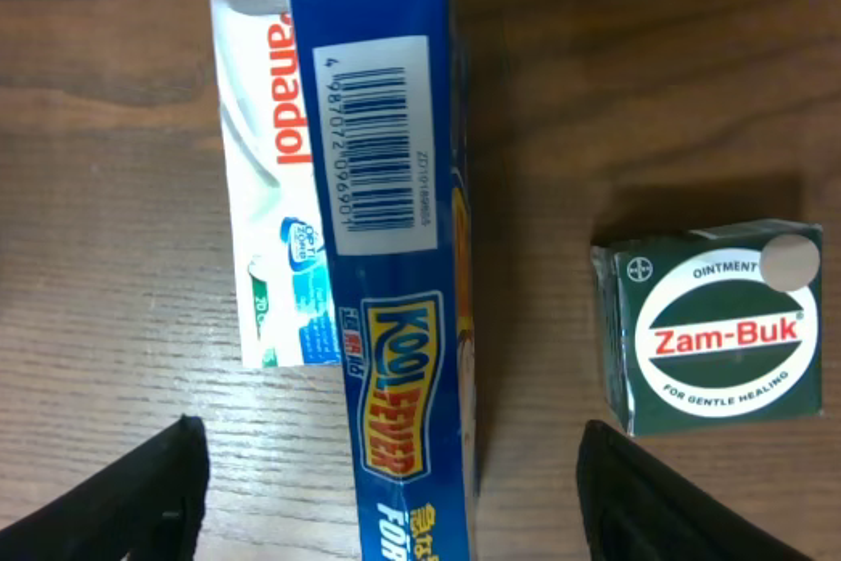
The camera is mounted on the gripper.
> To drag the green Zam-Buk box near column 711, row 330 toward the middle of the image, which side of it do you hold, right or left?
Left
> To tow the green Zam-Buk box near column 711, row 330 toward the nearer side edge of the picture, do you pull it right?
Yes
